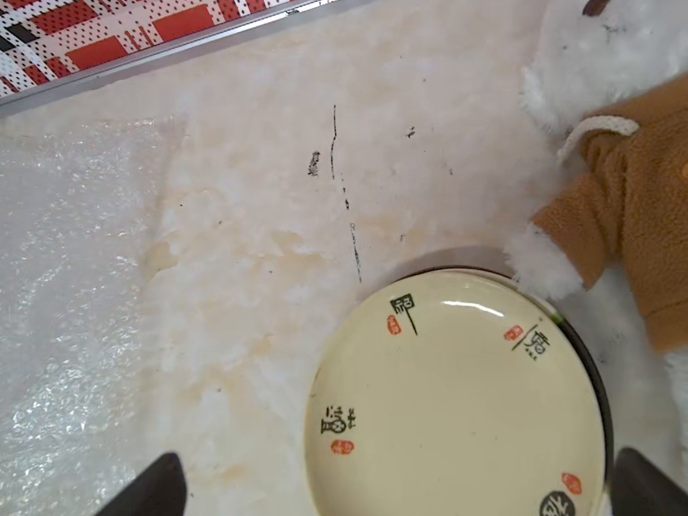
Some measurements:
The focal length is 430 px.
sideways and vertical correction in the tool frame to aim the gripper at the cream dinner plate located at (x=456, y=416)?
4 cm right / 11 cm down.
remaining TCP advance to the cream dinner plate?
12 cm.
